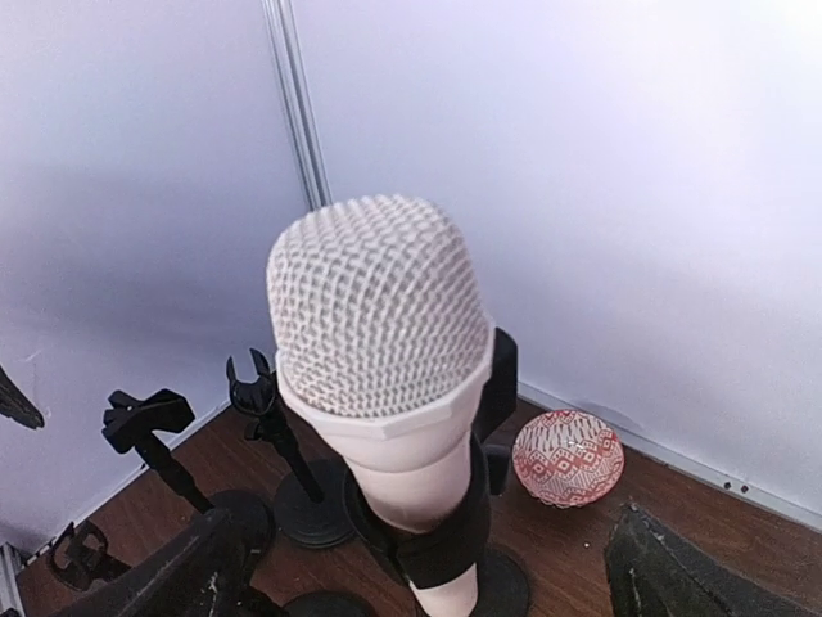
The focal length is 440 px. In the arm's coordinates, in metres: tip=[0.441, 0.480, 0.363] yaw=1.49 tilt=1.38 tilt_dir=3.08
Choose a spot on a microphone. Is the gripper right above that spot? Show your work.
Microphone: at (383, 328)
Where the gripper would land: below the image
Error right in the image ≈ -0.001 m
Error up in the image ≈ 0.016 m
Image right, in the arm's axes = (cos(yaw), sin(yaw)) = (cos(1.49), sin(1.49)) = (0.081, 0.997)
Image up, in the arm's axes = (-sin(yaw), cos(yaw)) = (-0.997, 0.081)
Move = error right · image right + error up · image up = -0.001 · (0.081, 0.997) + 0.016 · (-0.997, 0.081) = (-0.016, 0.000) m
New position = tip + move = (0.441, 0.480) + (-0.016, 0.000) = (0.425, 0.480) m
Distance to move = √((-0.016)² + 0.000²) = 0.016 m
Lined up (within 0.02 m)? 0.016 < 0.02, so yes
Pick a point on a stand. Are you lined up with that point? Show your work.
Stand: at (310, 510)
Where the gripper would land: below the image
Error right in the image ≈ -0.156 m
Error up in the image ≈ 0.183 m
Image right, in the arm's axes = (cos(yaw), sin(yaw)) = (cos(1.49), sin(1.49)) = (0.081, 0.997)
Image up, in the arm's axes = (-sin(yaw), cos(yaw)) = (-0.997, 0.081)
Move = error right · image right + error up · image up = -0.156 · (0.081, 0.997) + 0.183 · (-0.997, 0.081) = (-0.195, -0.141) m
New position = tip + move = (0.441, 0.480) + (-0.195, -0.141) = (0.246, 0.339) m
Distance to move = √((-0.195)² + (-0.141)²) = 0.241 m
Lined up (within 0.02 m)? 0.241 ≥ 0.02, so no
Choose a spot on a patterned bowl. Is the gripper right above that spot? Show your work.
Patterned bowl: at (569, 459)
Where the gripper would land: below the image
Error right in the image ≈ 0.133 m
Error up in the image ≈ 0.227 m
Image right, in the arm's axes = (cos(yaw), sin(yaw)) = (cos(1.49), sin(1.49)) = (0.081, 0.997)
Image up, in the arm's axes = (-sin(yaw), cos(yaw)) = (-0.997, 0.081)
Move = error right · image right + error up · image up = 0.133 · (0.081, 0.997) + 0.227 · (-0.997, 0.081) = (-0.216, 0.151) m
New position = tip + move = (0.441, 0.480) + (-0.216, 0.151) = (0.225, 0.631) m
Distance to move = √((-0.216)² + 0.151²) = 0.264 m
Lined up (within 0.02 m)? 0.264 ≥ 0.02, so no
